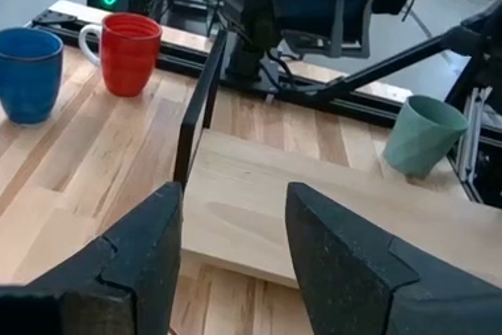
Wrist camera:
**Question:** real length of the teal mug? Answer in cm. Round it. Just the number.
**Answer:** 12

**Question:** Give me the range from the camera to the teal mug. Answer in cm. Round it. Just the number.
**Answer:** 60

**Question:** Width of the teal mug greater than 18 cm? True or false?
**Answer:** false

